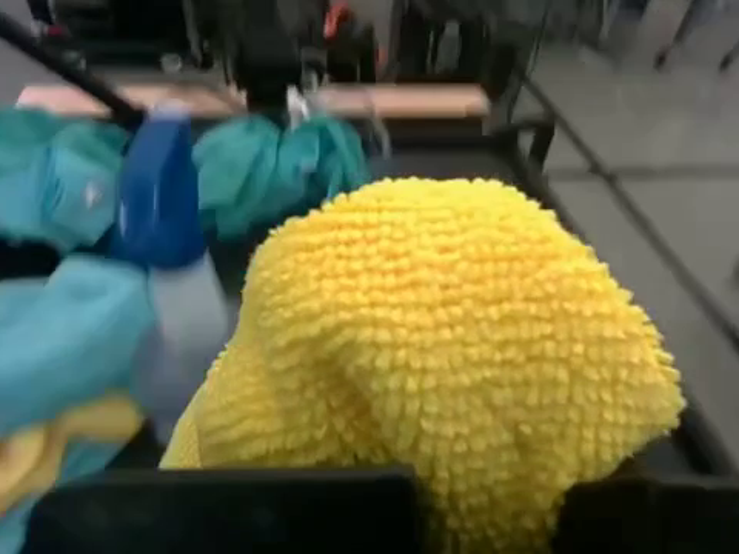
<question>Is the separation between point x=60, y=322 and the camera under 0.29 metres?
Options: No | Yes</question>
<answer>No</answer>
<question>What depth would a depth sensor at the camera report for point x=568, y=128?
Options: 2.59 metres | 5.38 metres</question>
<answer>2.59 metres</answer>
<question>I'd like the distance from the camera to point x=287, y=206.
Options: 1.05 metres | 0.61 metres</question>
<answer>0.61 metres</answer>
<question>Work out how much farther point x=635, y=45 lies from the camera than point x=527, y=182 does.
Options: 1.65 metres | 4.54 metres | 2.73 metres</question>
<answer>2.73 metres</answer>
